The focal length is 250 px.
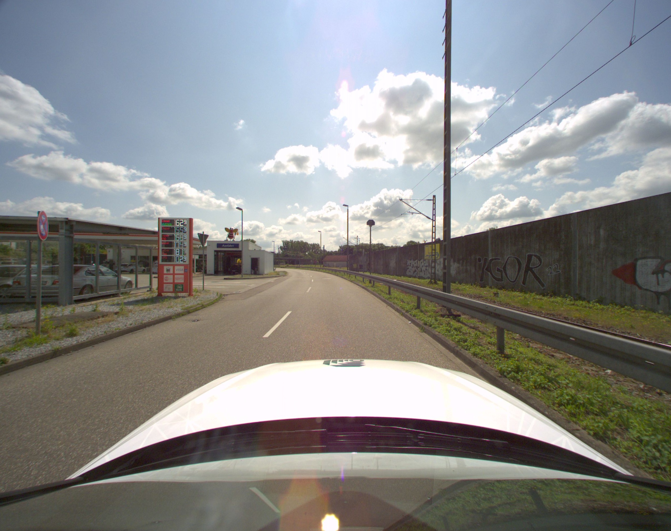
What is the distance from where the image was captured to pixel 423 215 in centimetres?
2172

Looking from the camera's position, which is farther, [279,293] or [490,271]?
[490,271]

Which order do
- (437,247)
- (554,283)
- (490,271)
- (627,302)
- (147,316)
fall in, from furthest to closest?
(437,247) → (490,271) → (554,283) → (627,302) → (147,316)

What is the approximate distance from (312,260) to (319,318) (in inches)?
2521

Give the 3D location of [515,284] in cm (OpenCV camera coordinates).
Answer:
(1064, 123, 1526)

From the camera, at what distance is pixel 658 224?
28.4ft

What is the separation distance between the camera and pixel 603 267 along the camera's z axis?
10386mm

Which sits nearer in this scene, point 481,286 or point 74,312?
point 74,312

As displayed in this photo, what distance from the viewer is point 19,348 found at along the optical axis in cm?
448

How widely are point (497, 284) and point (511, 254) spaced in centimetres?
234

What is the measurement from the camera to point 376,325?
248 inches

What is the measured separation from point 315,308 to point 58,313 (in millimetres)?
6844

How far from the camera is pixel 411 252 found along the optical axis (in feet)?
103

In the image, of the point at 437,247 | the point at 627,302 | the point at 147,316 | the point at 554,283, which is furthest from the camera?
the point at 437,247

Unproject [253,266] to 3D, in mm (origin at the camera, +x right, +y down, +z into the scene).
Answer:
(-12782, 438, 36981)

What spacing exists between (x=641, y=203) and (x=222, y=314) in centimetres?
1528

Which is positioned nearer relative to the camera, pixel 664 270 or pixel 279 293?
pixel 664 270

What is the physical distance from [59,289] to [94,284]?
36.7 inches

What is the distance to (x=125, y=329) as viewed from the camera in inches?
236

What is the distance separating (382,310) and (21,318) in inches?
368

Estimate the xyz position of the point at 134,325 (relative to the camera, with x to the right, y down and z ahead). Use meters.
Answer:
(-5.20, 1.54, 6.35)

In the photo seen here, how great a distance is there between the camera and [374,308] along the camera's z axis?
28.2 feet

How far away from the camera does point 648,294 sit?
29.3ft
